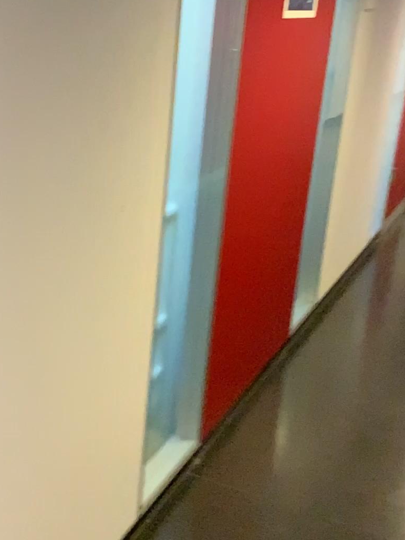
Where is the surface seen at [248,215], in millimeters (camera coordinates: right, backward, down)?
(148, -2696, -175)

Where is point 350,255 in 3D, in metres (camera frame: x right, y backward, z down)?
(0.84, -4.72, -0.08)

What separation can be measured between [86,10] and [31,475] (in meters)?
0.94

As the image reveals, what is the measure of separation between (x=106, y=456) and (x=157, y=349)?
0.60 m

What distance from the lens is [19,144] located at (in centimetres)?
146

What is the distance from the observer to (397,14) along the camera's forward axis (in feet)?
13.0

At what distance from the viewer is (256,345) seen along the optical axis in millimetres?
3267

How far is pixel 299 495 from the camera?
8.94 feet

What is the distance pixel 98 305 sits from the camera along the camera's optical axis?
1.91 m

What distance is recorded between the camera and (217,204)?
8.57 ft

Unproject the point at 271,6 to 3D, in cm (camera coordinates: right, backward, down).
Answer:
(22, -264, -84)

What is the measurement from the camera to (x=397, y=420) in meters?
3.29

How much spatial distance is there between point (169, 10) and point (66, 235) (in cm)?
56

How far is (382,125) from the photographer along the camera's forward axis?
4.26 m

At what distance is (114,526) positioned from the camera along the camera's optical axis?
2.27m

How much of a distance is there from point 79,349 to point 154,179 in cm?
43
